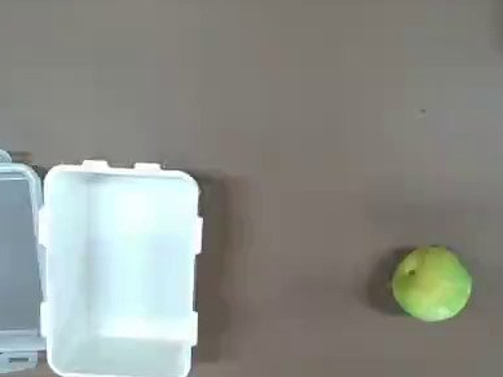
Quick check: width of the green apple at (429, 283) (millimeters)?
83 millimetres

